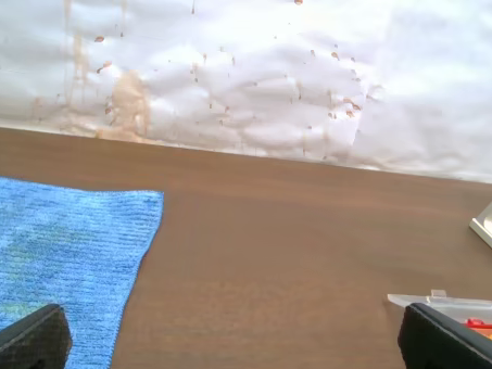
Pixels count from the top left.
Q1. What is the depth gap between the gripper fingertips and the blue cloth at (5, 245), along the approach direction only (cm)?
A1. Estimated 20 cm.

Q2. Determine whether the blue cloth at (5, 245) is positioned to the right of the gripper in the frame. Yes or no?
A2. No.

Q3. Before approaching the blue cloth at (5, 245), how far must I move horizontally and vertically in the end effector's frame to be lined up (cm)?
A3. You'd move 23 cm to the left and 12 cm down.

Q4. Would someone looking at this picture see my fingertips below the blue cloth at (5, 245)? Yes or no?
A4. Yes.

